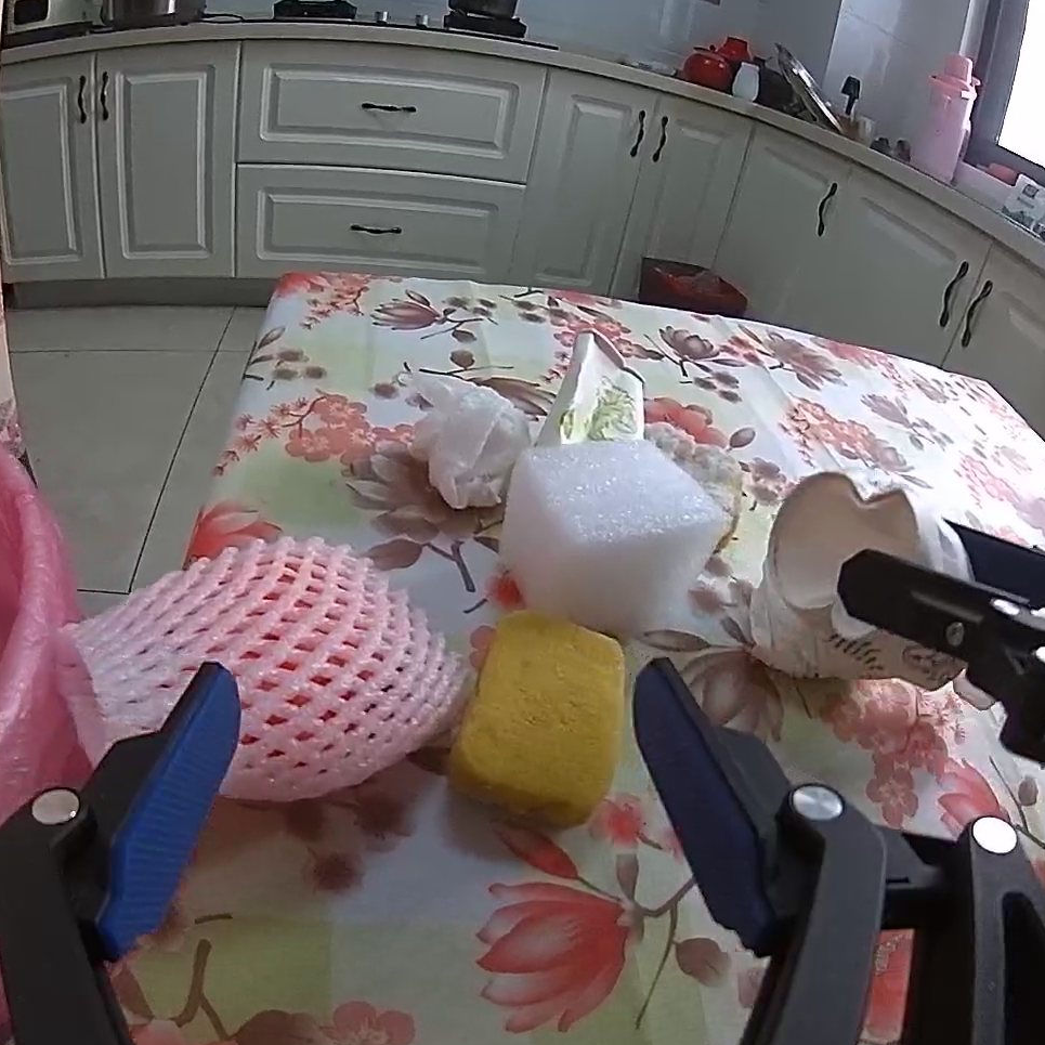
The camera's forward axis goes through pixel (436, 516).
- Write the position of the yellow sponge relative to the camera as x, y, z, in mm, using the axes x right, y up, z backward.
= (31, -71, -191)
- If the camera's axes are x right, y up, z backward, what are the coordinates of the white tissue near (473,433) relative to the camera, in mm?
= (16, 31, -289)
